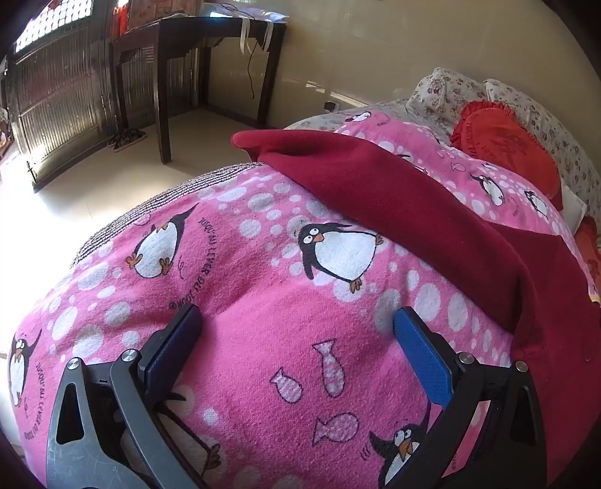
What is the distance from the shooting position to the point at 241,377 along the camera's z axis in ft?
0.241

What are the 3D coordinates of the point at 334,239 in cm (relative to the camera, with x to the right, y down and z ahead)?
(2.1, -0.4, 12.8)

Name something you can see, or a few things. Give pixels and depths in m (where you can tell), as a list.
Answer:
- red frilled cushion (503, 151)
- pink penguin blanket (262, 301): 0.098 m

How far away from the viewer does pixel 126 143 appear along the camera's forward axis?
1130 mm

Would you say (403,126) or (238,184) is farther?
(403,126)

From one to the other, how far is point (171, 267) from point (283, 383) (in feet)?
0.249

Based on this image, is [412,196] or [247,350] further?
[412,196]

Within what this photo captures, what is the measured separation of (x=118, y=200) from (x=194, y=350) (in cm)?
113.9

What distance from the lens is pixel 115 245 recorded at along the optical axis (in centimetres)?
10.9

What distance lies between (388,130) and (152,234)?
253mm

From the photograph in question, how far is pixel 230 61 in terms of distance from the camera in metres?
1.300

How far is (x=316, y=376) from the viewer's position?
0.077m

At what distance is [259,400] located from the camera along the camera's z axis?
0.068 metres

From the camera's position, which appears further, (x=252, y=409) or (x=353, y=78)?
(x=353, y=78)

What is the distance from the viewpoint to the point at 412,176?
0.427ft

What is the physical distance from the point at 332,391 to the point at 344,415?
0.012 m

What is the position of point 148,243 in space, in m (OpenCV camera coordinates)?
(-0.083, -0.002, 0.110)

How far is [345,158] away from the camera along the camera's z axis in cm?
14.7
